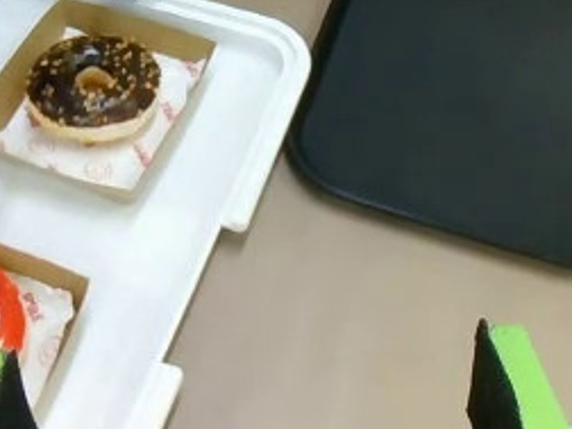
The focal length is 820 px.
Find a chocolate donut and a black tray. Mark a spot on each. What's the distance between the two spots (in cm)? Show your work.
Chocolate donut: at (91, 89), depth ≈ 56.9 cm
Black tray: at (475, 94), depth ≈ 60.2 cm
Difference in the image plane ≈ 28.6 cm
Depth difference = 60.2 − 56.9 = 3.3 cm
Straight-line distance = √(difference in the image plane² + depth difference²) = √(28.6² + 3.3²) = 28.8 cm
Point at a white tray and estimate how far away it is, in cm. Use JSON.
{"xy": [144, 248], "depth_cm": 51.7}
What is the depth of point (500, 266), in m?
0.509
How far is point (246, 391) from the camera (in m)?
0.462
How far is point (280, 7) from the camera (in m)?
0.657
